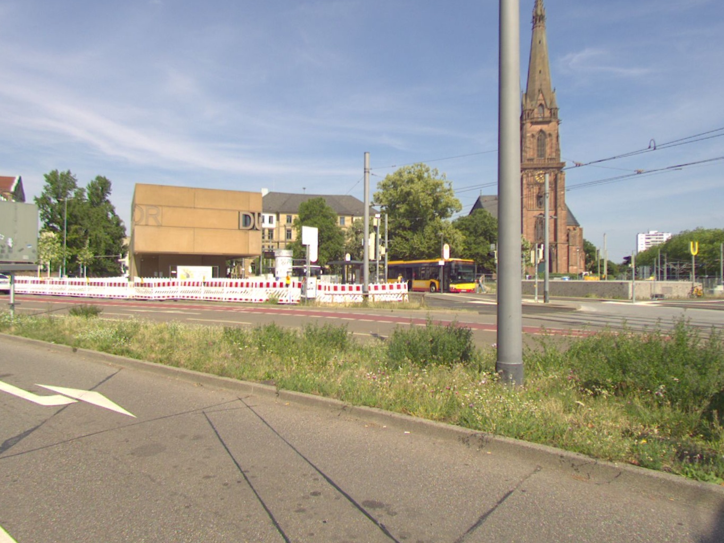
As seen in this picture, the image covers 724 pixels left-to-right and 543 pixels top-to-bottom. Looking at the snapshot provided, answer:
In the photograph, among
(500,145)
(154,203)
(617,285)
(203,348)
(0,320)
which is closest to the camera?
(500,145)

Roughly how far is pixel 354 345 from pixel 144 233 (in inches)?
1244

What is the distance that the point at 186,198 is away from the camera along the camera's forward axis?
38.0 meters

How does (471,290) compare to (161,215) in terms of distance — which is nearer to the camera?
(161,215)

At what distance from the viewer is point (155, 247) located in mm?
37022

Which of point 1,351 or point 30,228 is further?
point 30,228

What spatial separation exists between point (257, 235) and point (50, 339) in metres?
30.9

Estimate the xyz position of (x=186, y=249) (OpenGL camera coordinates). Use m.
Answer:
(-12.72, 1.53, -37.92)

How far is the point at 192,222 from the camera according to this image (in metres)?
38.1

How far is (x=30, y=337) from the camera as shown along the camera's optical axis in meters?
10.4

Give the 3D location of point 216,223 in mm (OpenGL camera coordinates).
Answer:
(-10765, 3490, -38921)

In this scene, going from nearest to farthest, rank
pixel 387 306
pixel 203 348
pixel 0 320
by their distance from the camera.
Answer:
pixel 203 348 < pixel 0 320 < pixel 387 306

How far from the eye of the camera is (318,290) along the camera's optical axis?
24461mm

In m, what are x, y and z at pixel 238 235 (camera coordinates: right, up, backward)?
(-9.34, 2.66, -39.52)

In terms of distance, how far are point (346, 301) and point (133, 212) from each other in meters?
19.0

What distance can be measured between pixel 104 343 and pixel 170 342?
4.83ft

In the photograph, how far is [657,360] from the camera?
606 centimetres

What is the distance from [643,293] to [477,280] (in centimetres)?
1607

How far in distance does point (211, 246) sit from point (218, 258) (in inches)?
167

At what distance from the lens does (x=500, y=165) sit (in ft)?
20.8

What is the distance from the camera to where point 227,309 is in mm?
23360

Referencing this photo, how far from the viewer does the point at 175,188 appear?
37696 millimetres

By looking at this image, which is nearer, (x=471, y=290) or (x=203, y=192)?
(x=203, y=192)
